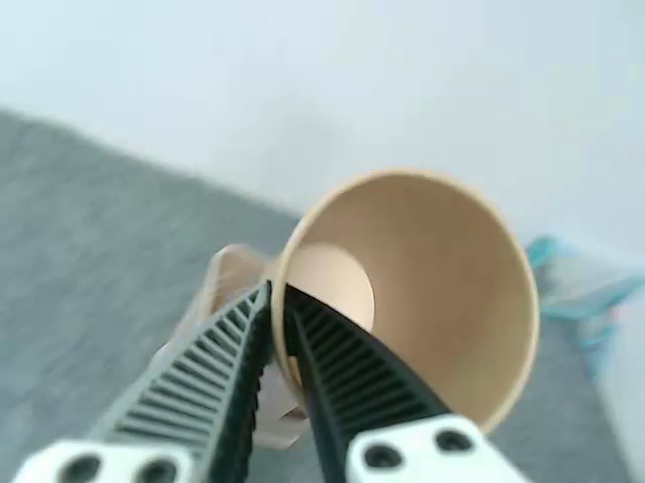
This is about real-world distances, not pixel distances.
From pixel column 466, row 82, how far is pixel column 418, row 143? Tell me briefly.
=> About 0.086 m, straight-line.
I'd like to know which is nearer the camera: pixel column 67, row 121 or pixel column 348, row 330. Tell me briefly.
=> Pretty sure it's pixel column 348, row 330.
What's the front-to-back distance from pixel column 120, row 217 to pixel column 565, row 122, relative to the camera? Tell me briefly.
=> That's about 0.073 m.
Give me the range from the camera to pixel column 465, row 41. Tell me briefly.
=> Estimated at 0.444 m.
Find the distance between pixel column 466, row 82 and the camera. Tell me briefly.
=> Estimated at 0.479 m.
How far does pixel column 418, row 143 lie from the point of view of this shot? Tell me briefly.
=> It's roughly 0.539 m from the lens.
